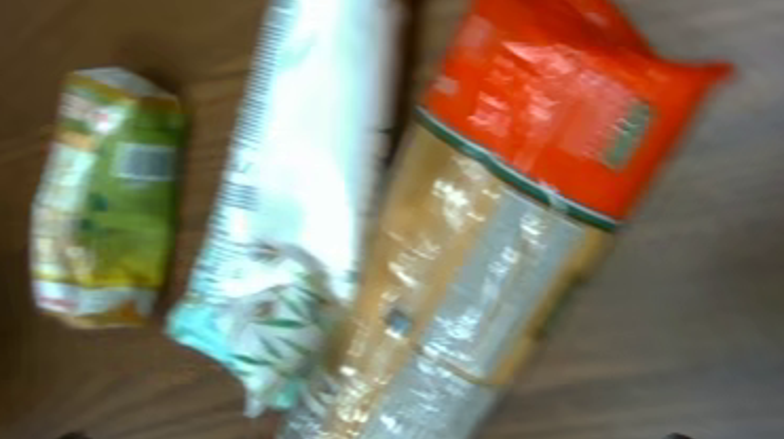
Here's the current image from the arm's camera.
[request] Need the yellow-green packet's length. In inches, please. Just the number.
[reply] 5.3
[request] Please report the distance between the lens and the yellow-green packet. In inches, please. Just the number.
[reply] 14.1
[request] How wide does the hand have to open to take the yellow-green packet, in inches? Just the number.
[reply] 2.7
